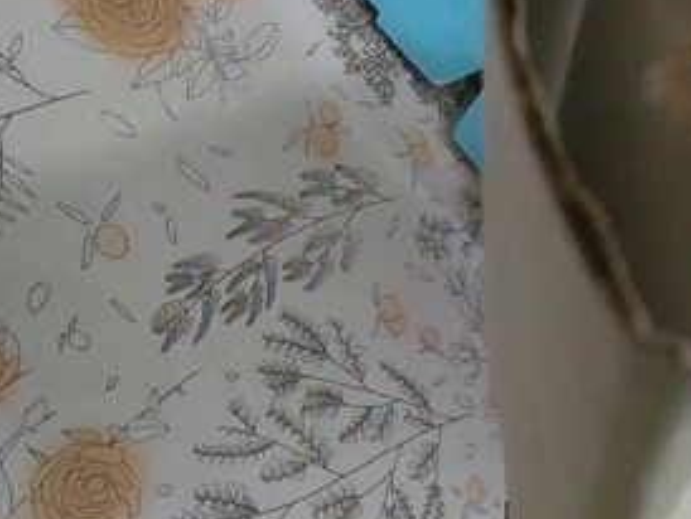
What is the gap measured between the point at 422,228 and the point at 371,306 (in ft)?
0.14

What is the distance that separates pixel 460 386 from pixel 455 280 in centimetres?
4.0

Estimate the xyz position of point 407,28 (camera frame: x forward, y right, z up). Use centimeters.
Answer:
(36.9, 2.4, 8.6)

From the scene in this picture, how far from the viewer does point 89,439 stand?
252 millimetres

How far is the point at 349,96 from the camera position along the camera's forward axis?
0.35 meters

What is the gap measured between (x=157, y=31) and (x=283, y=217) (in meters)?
0.07

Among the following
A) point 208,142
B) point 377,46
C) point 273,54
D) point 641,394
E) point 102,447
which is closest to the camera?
point 641,394

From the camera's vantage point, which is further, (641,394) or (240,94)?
(240,94)

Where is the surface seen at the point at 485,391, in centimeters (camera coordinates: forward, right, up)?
(35.3, 5.1, -4.8)

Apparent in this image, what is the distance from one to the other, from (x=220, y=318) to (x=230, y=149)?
54 mm

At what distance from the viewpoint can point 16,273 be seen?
0.25 metres

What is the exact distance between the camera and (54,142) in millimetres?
269

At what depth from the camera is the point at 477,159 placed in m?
0.38

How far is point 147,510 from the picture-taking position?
25.6 cm

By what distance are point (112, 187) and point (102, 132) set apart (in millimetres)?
15

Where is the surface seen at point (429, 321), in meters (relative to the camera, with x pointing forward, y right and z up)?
(0.344, 0.030, -0.022)

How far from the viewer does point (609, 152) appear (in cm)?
5.5

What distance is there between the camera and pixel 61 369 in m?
0.25

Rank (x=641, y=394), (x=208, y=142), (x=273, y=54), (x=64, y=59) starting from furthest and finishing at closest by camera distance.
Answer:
(x=273, y=54) > (x=208, y=142) > (x=64, y=59) > (x=641, y=394)

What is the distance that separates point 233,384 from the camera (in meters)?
0.28

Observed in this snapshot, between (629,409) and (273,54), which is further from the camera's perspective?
(273,54)

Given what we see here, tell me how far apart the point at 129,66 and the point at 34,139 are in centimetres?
4.0

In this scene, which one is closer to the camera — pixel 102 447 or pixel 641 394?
pixel 641 394
